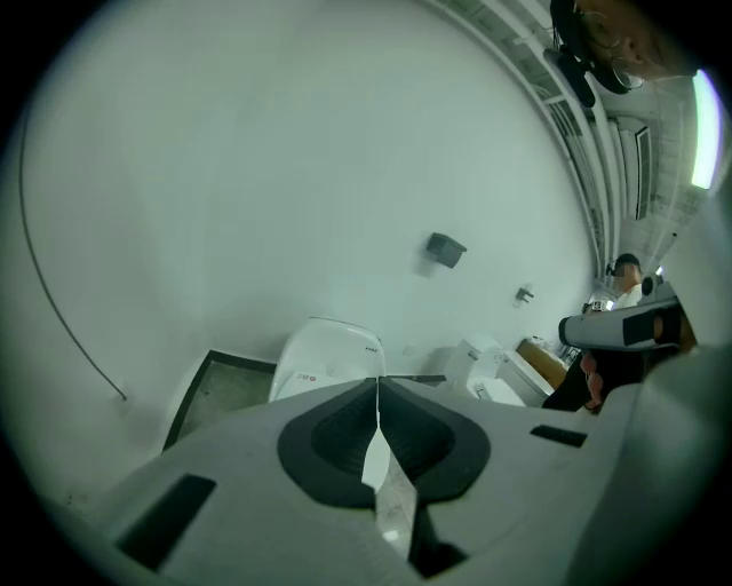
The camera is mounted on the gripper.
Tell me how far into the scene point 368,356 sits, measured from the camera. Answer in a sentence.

From the viewpoint of this photo, point 368,356 is 0.659m away.

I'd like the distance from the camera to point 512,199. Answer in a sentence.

The range from the camera to point 512,199 is 0.882m.

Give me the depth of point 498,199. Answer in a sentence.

The range from the camera to point 498,199 is 0.858m.

